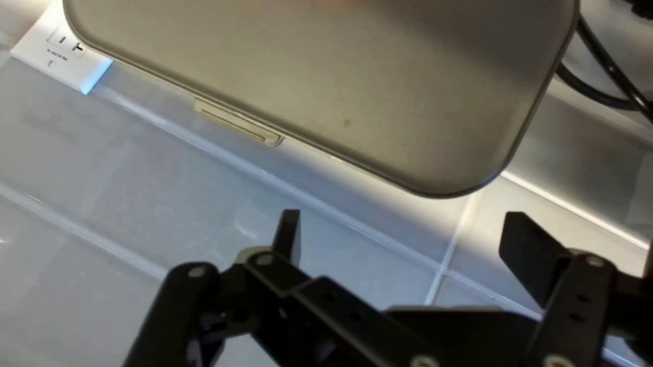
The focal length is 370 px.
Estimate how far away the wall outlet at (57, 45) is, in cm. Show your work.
Real size ≈ 7.3 cm
Opposite edges: (33, 25), (98, 80)
Size in the image = √((98 - 33)² + (80 - 25)²) = 85 px
Distance = focal length · real size / size in the image = 370 · 7.3 / 85 = 31.8 cm
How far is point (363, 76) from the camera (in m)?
0.163
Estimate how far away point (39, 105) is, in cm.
29.8
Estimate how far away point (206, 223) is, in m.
0.293
